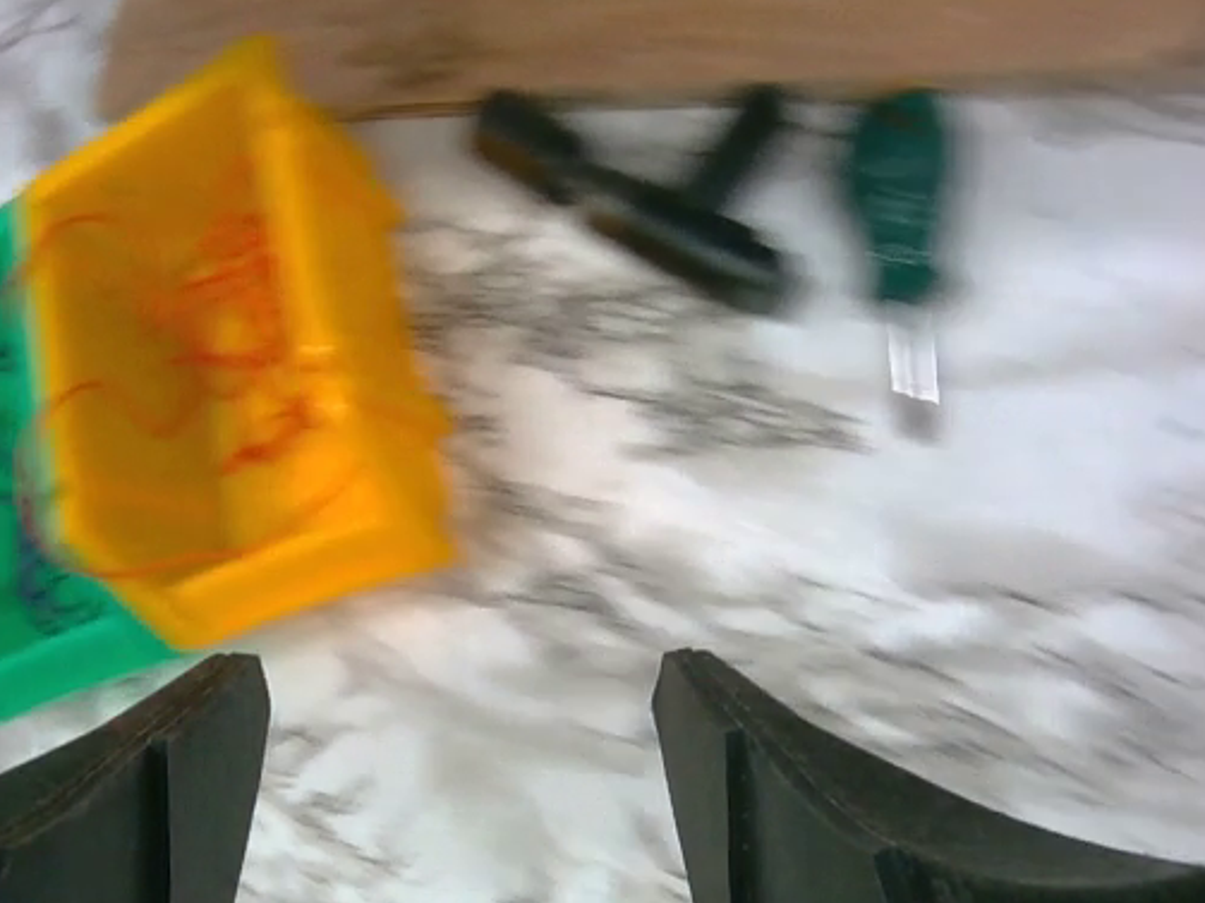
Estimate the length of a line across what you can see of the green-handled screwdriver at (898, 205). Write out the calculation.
Real size ≈ 8.4 cm
Edge pixels: (898, 94), (898, 401)
Size in the image = 401 - 94 = 307 px
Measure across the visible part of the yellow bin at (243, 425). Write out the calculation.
Real size ≈ 18.4 cm
Edge pixels: (158, 100), (277, 616)
Size in the image = √((277 - 158)² + (616 - 100)²) = 530 px
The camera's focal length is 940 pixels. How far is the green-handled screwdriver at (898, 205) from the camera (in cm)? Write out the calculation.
Distance from the camera = focal length × real size / size in the image = 940 × 8.4 / 307 = 25.7 cm
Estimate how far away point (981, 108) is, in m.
0.28
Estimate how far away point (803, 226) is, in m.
0.29
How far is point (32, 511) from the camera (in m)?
0.43
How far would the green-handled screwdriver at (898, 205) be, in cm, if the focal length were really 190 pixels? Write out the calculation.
Distance from the camera = focal length × real size / size in the image = 190 × 8.4 / 307 = 5.2 cm
